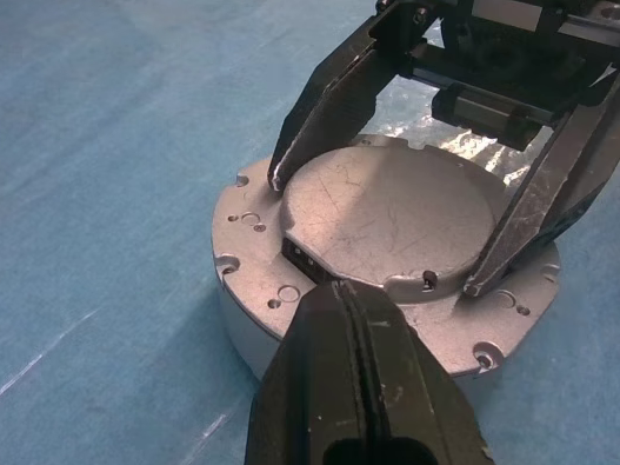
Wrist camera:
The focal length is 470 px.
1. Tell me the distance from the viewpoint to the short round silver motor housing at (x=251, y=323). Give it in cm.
Roughly 10.7 cm.
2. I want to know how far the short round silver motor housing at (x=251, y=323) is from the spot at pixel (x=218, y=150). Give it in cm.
Roughly 12.5 cm.
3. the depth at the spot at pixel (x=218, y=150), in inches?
Roughly 8.4 in.
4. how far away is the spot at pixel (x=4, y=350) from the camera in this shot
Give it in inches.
Roughly 5.3 in.
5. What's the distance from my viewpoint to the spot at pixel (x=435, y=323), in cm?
Roughly 10.4 cm.
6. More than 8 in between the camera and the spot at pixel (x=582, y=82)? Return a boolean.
False
